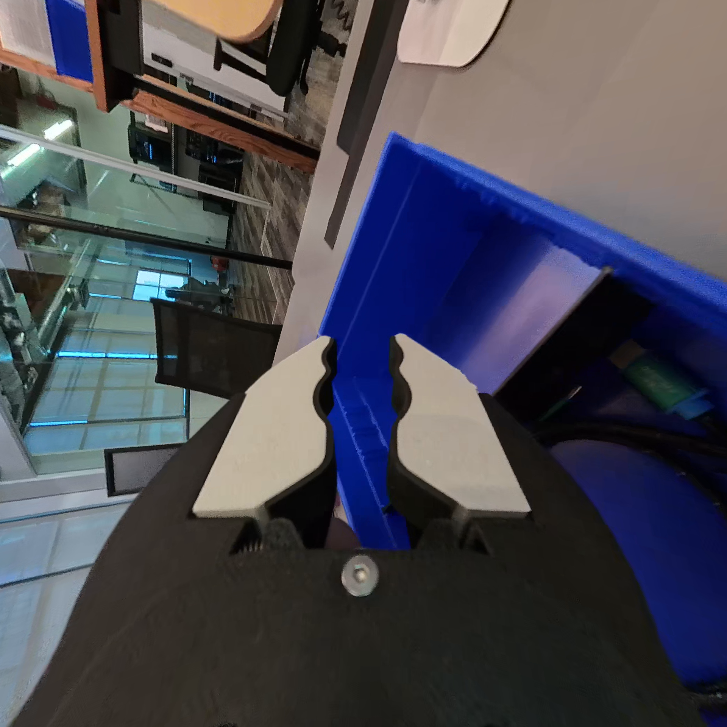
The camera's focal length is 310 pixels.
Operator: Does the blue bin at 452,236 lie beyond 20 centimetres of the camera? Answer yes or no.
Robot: Yes
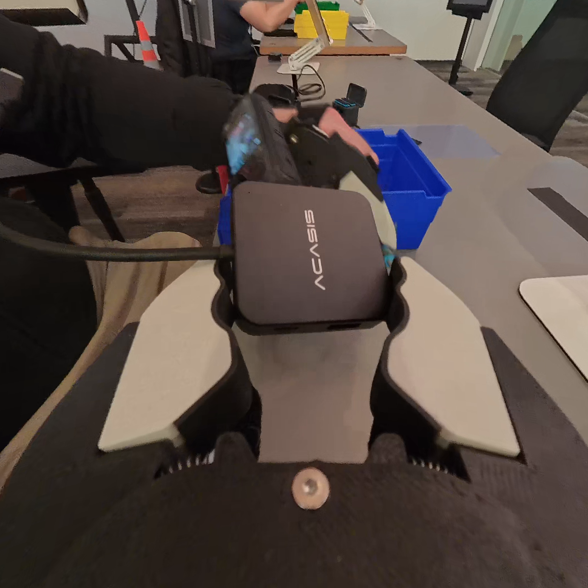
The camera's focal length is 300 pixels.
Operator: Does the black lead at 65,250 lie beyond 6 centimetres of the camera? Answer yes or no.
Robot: Yes
